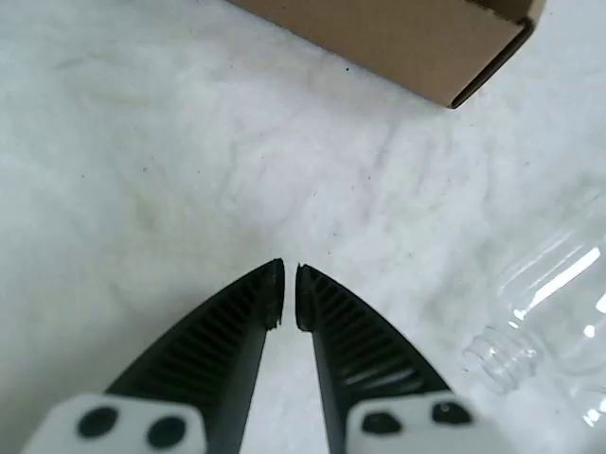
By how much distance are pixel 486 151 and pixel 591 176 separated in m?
0.05

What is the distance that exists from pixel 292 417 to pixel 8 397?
3.78 inches

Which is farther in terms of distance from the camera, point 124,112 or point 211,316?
point 124,112

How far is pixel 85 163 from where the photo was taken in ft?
0.55

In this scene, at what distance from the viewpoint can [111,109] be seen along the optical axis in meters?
0.17

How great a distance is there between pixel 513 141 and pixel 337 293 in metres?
0.12

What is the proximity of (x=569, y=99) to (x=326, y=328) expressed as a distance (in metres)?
0.17

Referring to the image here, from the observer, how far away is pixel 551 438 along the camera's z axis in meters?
0.16

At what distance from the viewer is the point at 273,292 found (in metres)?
0.13

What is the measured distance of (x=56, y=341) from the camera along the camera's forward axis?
0.488 feet

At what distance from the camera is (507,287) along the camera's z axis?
6.80 inches

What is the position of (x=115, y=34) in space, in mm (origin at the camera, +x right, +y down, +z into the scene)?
(-84, -82, 183)

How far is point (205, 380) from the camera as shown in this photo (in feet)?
0.29

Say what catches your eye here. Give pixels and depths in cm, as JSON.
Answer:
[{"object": "box", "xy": [417, 39], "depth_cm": 15.8}]

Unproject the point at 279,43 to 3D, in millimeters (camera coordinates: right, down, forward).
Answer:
(-14, -80, 187)

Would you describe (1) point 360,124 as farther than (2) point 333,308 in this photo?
Yes

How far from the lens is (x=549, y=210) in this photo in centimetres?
18.4

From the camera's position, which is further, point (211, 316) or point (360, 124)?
point (360, 124)
